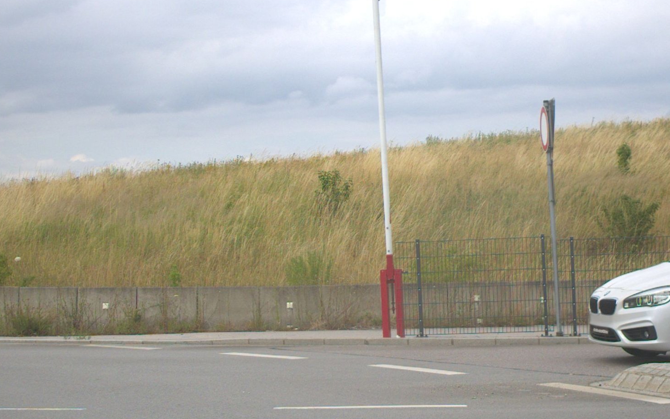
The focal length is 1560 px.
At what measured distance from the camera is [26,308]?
2558 centimetres

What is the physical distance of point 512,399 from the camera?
45.2 feet

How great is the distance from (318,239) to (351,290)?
560cm

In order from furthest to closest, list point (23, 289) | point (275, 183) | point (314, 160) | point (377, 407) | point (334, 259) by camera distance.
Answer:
point (314, 160) → point (275, 183) → point (23, 289) → point (334, 259) → point (377, 407)

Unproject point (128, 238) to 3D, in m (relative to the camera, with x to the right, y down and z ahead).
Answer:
(-4.13, 0.58, 31.28)

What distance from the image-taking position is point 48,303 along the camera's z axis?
25.8 m

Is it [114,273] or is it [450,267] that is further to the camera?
[114,273]

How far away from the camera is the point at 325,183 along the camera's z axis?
36894 millimetres

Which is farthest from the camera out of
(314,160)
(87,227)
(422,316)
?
(314,160)

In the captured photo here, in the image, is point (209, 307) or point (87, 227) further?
point (87, 227)

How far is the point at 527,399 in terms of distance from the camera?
541 inches

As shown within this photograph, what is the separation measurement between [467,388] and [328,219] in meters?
15.8

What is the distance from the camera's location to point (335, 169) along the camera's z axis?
3948cm

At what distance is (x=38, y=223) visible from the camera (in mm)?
32398

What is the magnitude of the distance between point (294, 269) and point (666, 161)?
12063 mm

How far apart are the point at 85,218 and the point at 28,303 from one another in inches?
260

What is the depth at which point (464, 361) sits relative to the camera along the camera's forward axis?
1813 cm

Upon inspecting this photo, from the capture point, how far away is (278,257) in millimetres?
29634

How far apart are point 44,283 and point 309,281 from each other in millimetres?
4879

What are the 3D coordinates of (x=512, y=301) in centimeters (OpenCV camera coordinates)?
(285, 147, 2510)

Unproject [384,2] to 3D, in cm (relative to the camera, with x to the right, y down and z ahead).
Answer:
(65, -268, 2031)

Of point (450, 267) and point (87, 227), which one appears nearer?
point (450, 267)

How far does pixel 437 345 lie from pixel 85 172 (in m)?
16.7
